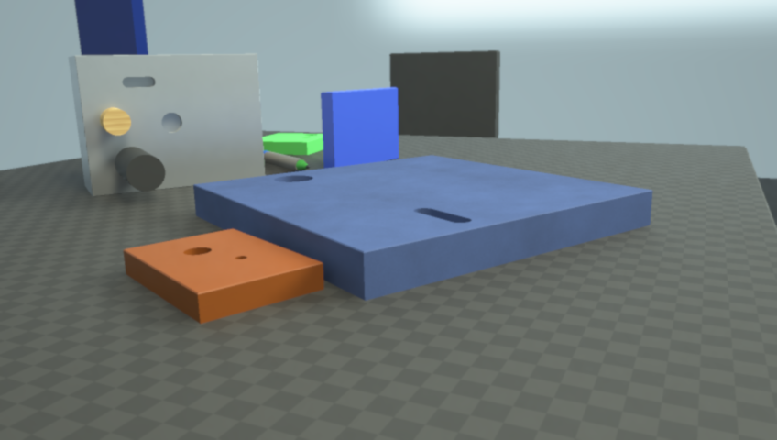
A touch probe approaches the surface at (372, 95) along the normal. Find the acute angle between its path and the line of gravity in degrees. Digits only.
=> 90
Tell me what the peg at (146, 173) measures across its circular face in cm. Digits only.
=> 3
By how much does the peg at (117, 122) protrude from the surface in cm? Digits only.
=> 2
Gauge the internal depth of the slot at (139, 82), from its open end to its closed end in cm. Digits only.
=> 1
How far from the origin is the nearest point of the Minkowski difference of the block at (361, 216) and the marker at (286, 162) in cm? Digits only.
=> 11
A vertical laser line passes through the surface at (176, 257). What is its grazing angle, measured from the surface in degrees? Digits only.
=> 90
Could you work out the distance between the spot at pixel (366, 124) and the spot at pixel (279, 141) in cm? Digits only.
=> 15
